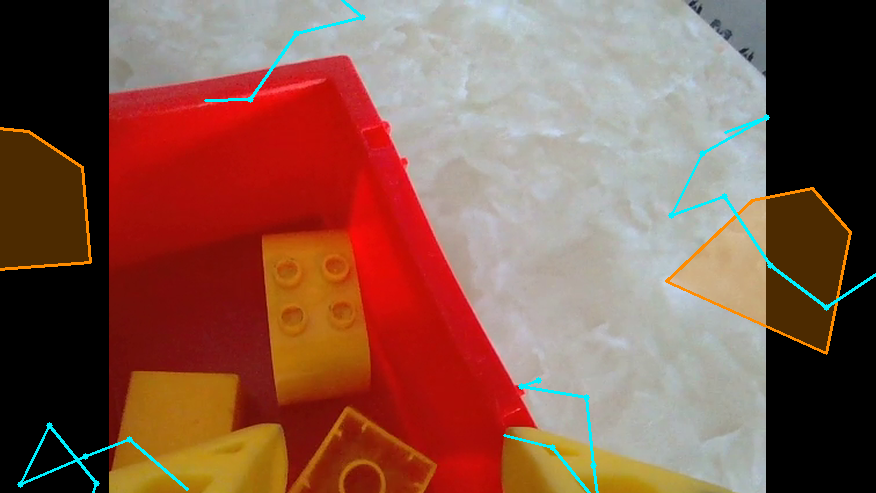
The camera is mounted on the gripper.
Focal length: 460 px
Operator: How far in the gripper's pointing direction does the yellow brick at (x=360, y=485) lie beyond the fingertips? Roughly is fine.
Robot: 2 centimeters
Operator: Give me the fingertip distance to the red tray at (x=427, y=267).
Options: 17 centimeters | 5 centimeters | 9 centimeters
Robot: 5 centimeters
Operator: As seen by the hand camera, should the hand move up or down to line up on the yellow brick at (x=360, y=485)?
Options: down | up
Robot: down
